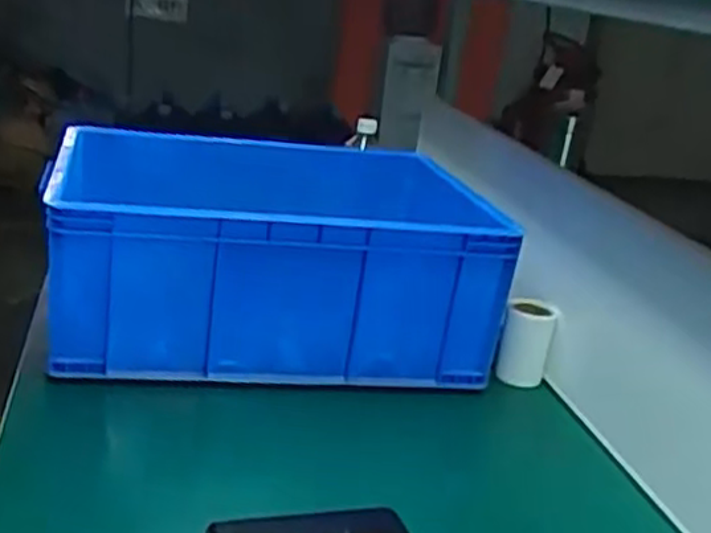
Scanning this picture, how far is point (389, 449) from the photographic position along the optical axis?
0.823 metres

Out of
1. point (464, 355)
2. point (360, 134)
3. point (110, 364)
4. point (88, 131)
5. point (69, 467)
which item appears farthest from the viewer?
point (360, 134)

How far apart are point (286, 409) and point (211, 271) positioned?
162 millimetres

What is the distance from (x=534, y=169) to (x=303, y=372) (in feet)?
1.653

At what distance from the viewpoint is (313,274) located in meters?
0.849

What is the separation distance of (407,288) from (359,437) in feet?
0.515

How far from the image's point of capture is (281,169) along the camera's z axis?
1.069 meters

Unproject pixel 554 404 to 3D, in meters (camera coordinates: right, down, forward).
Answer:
(0.209, 0.146, 0.940)

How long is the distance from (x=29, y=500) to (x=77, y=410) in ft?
0.367

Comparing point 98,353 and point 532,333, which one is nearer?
point 98,353

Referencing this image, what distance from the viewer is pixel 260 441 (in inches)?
31.97

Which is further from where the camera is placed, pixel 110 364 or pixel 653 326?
pixel 653 326

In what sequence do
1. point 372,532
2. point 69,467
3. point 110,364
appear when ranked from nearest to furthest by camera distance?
point 372,532 → point 69,467 → point 110,364

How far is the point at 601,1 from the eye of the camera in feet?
2.430

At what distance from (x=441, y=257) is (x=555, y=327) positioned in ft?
0.605

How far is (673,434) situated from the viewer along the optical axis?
0.982 metres

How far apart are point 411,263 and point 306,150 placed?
30.6 centimetres

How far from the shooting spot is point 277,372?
882mm

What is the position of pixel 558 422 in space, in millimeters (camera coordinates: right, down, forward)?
(205, 160, 904)

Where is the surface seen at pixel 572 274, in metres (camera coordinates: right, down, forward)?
(0.257, 0.009, 1.056)

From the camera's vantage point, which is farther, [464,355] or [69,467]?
[464,355]

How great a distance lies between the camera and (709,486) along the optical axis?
0.984 meters

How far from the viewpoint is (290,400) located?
87.7 cm
